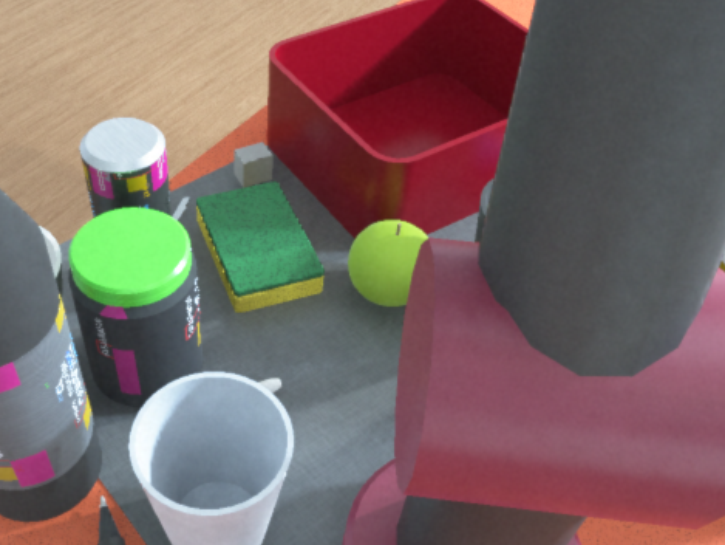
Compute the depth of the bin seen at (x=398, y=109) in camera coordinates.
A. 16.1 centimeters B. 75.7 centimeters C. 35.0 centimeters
B
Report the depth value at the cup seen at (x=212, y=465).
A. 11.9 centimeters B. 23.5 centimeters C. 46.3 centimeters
C
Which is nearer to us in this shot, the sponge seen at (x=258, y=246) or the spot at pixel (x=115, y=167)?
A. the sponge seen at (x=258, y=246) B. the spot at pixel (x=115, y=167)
B
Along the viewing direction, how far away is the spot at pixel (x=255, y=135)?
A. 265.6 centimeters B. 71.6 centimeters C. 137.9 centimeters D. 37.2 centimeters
B
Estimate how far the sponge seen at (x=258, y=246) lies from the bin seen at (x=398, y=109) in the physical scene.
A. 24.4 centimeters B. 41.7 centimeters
A
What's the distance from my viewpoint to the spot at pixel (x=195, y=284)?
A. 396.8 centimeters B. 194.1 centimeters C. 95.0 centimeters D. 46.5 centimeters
D
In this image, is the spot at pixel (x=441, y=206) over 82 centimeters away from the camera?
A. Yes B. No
B
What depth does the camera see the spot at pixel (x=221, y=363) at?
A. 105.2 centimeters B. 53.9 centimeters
B
